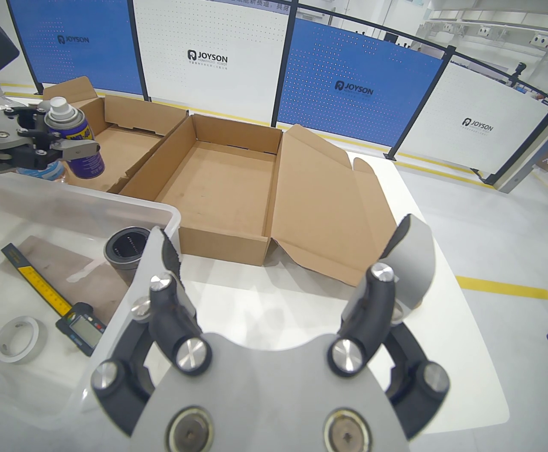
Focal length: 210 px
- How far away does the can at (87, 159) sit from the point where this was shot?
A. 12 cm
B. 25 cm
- B
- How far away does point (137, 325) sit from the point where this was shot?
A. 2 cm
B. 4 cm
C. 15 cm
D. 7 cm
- D
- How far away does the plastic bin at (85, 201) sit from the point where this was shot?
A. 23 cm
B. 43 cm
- A
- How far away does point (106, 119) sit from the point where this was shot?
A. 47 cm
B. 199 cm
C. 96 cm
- A
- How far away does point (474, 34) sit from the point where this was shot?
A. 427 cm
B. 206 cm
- B
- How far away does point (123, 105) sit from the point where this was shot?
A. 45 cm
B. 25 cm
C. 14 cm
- A
